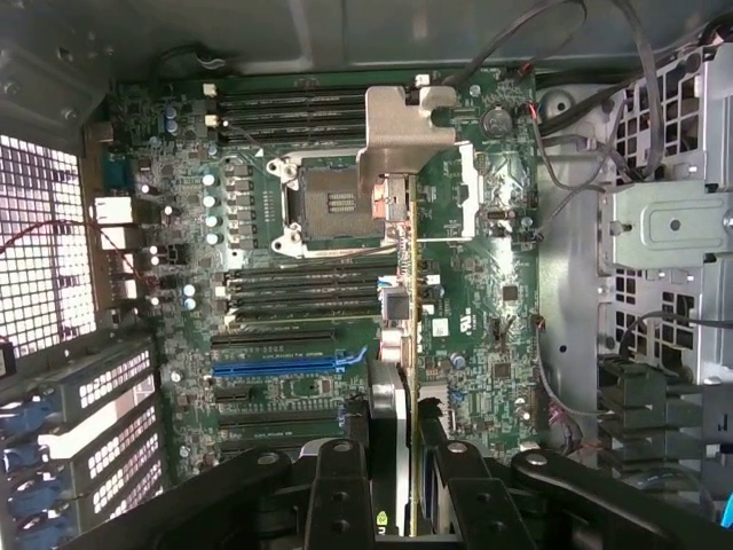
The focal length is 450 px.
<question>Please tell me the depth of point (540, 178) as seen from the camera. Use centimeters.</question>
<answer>~32.9 cm.</answer>
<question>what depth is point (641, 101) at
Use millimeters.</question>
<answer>~303 mm.</answer>
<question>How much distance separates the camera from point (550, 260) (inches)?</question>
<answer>~13.5 in.</answer>
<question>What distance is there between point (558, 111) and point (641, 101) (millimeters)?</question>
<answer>~55 mm.</answer>
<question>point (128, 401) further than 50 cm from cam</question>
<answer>No.</answer>
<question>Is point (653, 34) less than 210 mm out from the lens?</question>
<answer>No.</answer>
